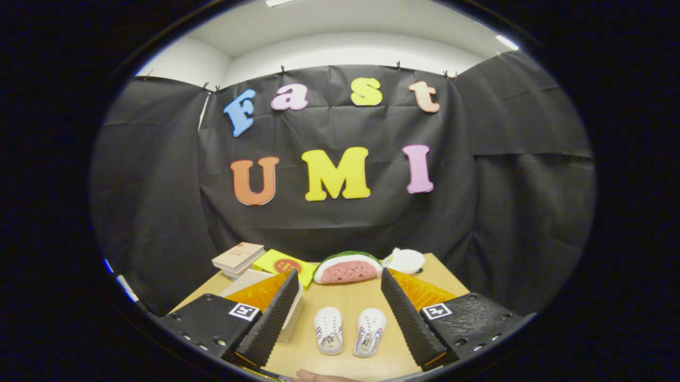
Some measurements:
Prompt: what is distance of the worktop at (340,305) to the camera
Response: Around 48.2 cm

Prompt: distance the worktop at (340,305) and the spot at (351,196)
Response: Around 60.0 cm

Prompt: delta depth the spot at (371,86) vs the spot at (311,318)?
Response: Around 39.8 cm

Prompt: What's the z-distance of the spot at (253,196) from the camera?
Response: Around 89.0 cm

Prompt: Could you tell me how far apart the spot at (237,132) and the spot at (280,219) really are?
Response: Around 69.5 cm

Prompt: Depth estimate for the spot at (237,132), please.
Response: Around 86.3 cm

